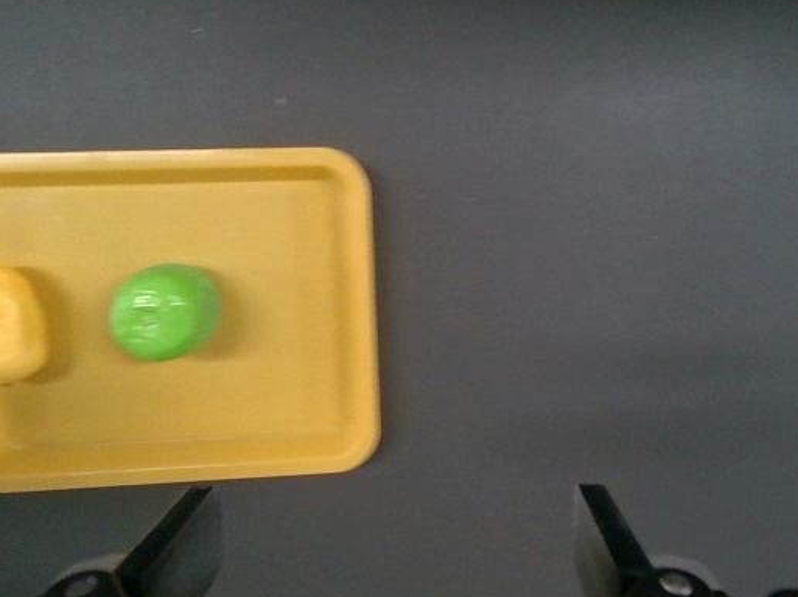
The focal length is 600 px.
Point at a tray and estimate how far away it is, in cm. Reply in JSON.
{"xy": [274, 400], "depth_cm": 51.3}
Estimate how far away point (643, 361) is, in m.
0.544
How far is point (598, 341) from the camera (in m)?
0.536
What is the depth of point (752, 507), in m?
0.577
